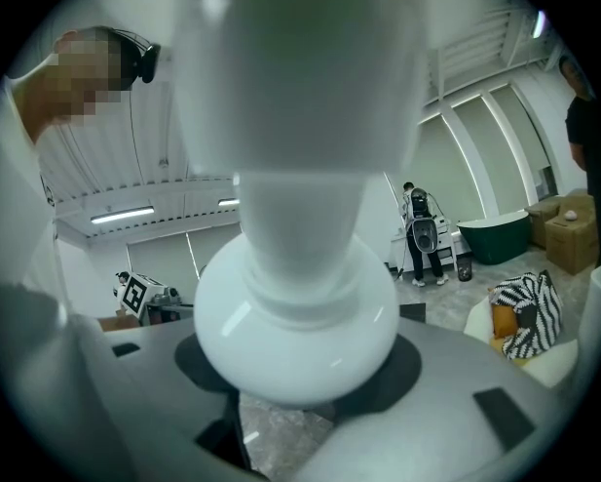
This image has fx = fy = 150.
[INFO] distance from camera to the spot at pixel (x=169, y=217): 9.8 feet.
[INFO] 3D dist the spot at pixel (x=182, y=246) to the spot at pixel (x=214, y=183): 7.9 feet.
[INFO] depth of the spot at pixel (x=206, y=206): 11.1 feet.
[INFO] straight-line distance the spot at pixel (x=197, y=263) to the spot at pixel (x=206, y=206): 5.5 feet.
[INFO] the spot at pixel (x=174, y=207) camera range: 8.8 feet.
